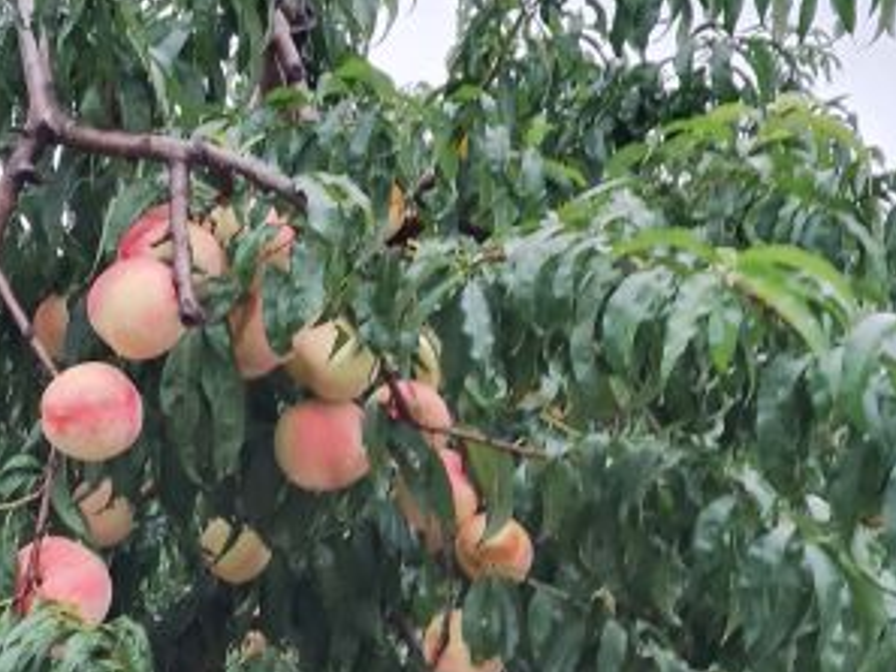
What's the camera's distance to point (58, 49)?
211 centimeters
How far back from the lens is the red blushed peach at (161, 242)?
201 centimeters
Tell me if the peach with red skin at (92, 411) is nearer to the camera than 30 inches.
Nope
